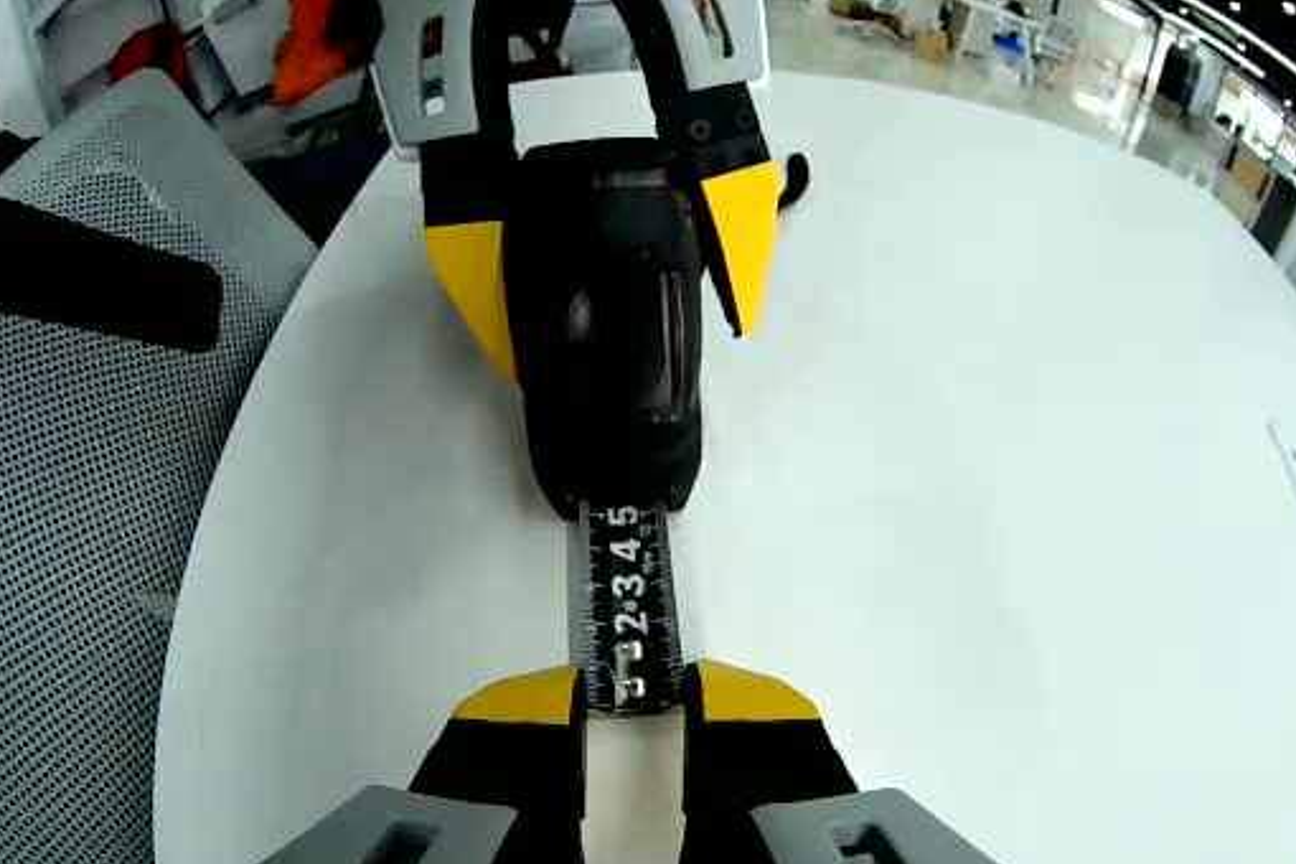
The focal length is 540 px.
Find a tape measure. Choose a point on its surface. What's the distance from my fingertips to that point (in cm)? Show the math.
Where the fingertips would meet: at (651, 646), depth ~ 12.5 cm
Tape measure: at (626, 631), depth ~ 12.0 cm
Ahead = object depth - fingertip depth = 12.0 - 12.5 = -0.5 cm
Right of the fingertips ~ -0.6 cm
Down from the fingertips ~ -0.7 cm
Total distance = sqrt(ahead**2 + right**2 + down**2) = sqrt((-0.5)**2 + (-0.6)**2 + (-0.7)**2) = 1.0 cm
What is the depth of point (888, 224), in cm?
24.9
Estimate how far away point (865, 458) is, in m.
0.166
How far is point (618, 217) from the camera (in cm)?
11.3
